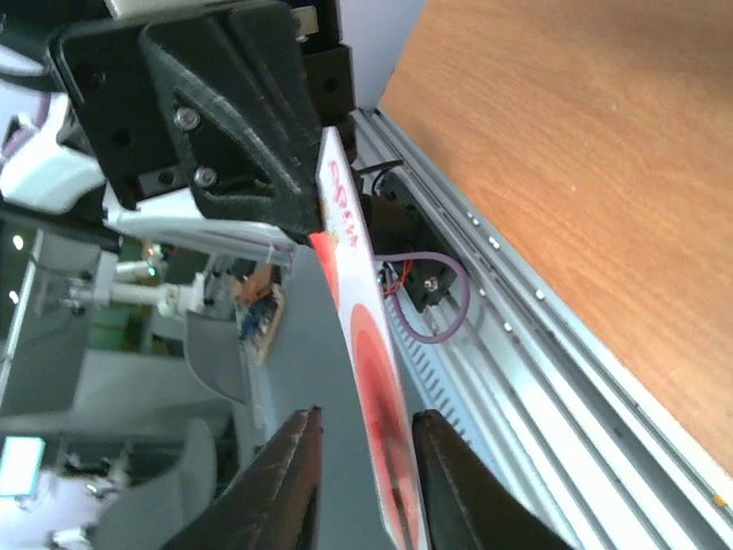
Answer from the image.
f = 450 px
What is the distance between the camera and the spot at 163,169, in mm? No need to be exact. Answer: About 170 mm from the camera.
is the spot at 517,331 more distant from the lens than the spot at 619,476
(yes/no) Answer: Yes.
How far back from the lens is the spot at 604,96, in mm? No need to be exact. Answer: Roughly 326 mm from the viewpoint.
